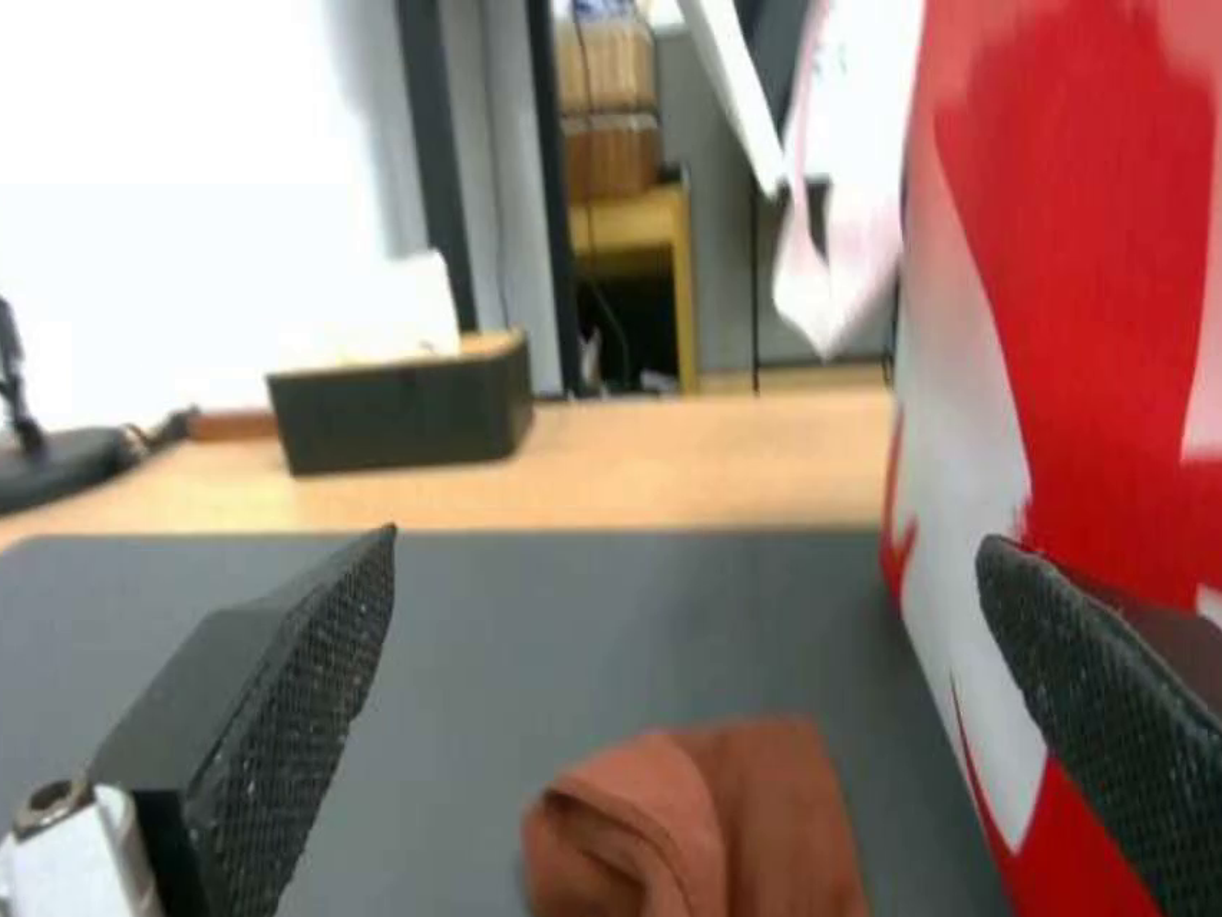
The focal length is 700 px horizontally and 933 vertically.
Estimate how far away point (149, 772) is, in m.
0.068
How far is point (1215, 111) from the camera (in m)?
0.150
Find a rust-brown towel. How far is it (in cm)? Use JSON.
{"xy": [692, 856], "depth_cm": 22.6}
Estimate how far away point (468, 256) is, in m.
0.896
